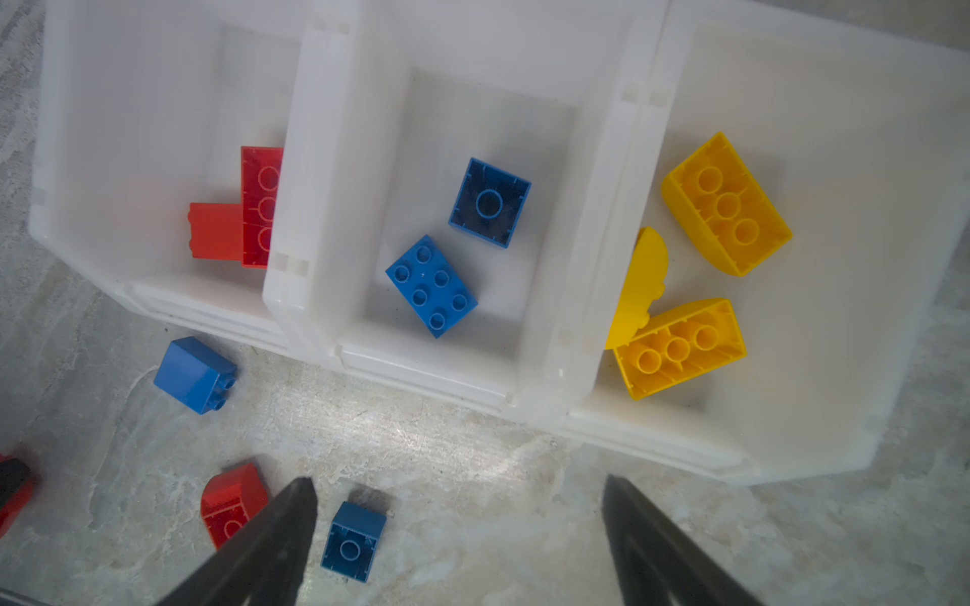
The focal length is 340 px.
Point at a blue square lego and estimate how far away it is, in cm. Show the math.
Position in the image: (493, 192)
Edge pixels: (459, 191), (519, 215)
Span in pixels = √((519 - 459)² + (215 - 191)²) = 65 px
Actual span ≈ 3.2 cm
Depth = focal length × actual span / span in pixels = 340 × 3.2 / 65 = 16.7 cm
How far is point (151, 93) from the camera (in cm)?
17.7
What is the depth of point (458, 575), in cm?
23.7
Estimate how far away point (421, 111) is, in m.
0.20
